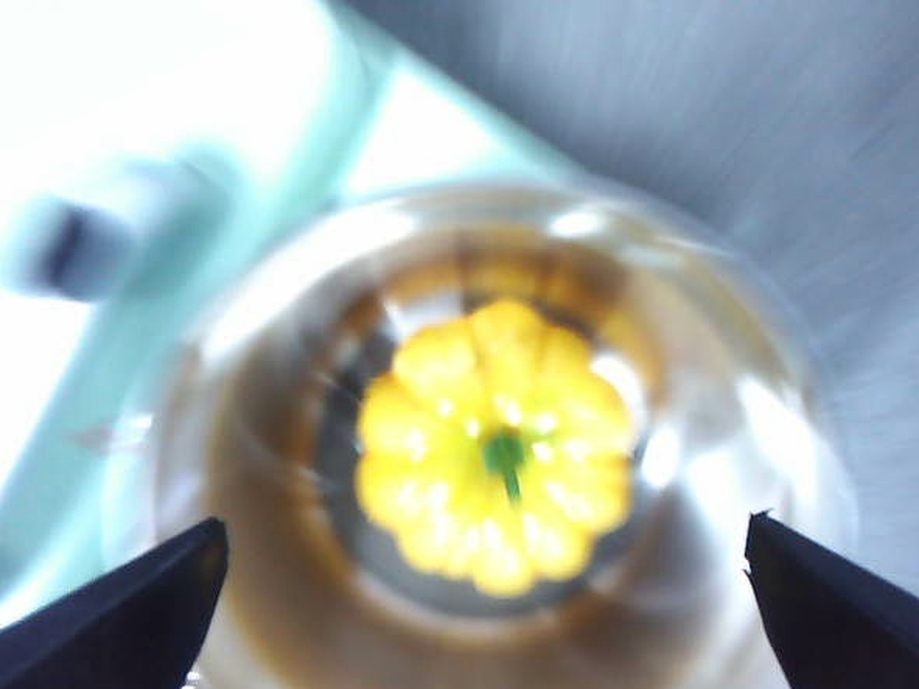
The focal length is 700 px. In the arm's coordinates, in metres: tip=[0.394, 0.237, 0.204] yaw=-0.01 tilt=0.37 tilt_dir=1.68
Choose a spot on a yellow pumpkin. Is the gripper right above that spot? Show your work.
Yellow pumpkin: at (498, 451)
Spot straight below the gripper: (498, 479)
Offset right in the picture: about 0.000 m
Offset up in the picture: about 0.007 m
Picture right, in the arm's axes = (cos(yaw), sin(yaw)) = (cos(-0.01), sin(-0.01)) = (1.000, -0.010)
Picture up, in the arm's axes = (-sin(yaw), cos(yaw)) = (0.010, 1.000)
Move = offset right * picture right + offset up * picture up = 0.000 * (1.000, -0.010) + 0.007 * (0.010, 1.000) = (0.000, 0.007) m
New position = tip + move = (0.394, 0.237) + (0.000, 0.007) = (0.394, 0.244) m
Distance to move = sqrt(0.000^2 + 0.007^2) = 0.007 m
Lined up (within 0.02 m)? 0.007 < 0.02, so yes
